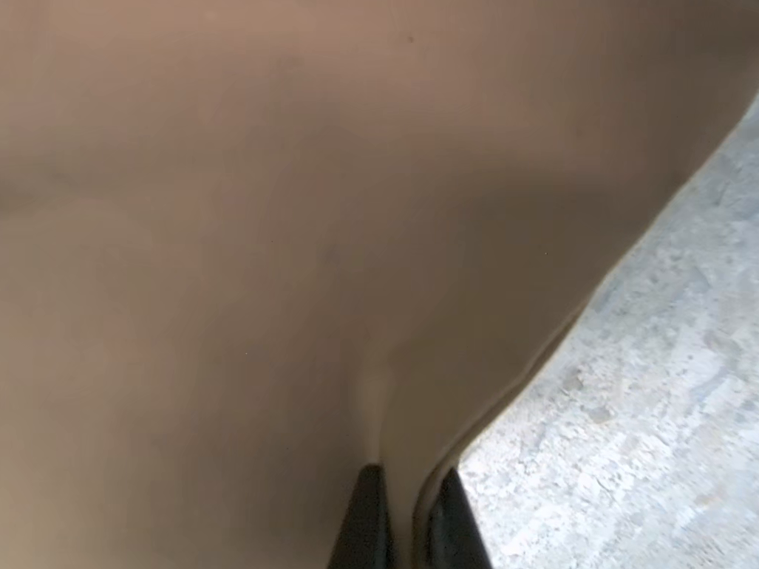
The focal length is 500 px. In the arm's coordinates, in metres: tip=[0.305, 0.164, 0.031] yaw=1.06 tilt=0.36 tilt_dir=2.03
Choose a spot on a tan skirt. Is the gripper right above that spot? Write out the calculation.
Tan skirt: pixel (202, 98)
Where the gripper would land: (397, 494)
Offset right in the image ≈ -0.034 m
Offset up in the image ≈ 0.069 m
Image right, in the arm's axes = (cos(yaw), sin(yaw)) = (cos(1.06), sin(1.06)) = (0.489, 0.872)
Image up, in the arm's axes = (-sin(yaw), cos(yaw)) = (-0.872, 0.489)
Move = offset right · image right + offset up · image up = -0.034 · (0.489, 0.872) + 0.069 · (-0.872, 0.489) = (-0.077, 0.004) m
Target = tip + move = (0.305, 0.164) + (-0.077, 0.004) = (0.228, 0.168) m
Distance to move = √((-0.077)² + 0.004²) = 0.077 m
Lined up (within 0.02 m)? 0.077 ≥ 0.02, so no
